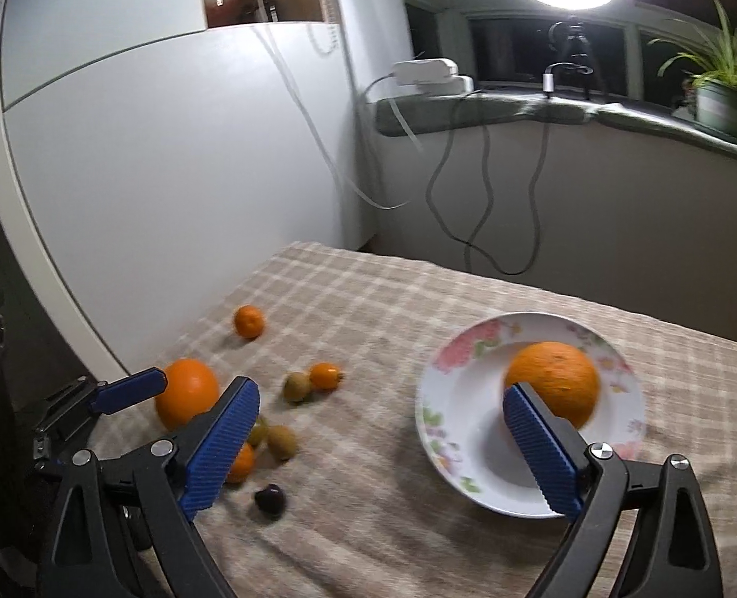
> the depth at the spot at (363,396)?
27.2 cm
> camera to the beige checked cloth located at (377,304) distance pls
36.6 cm
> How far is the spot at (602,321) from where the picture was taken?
27.3 cm
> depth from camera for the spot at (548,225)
52.7 cm
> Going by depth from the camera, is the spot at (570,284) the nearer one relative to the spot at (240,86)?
no
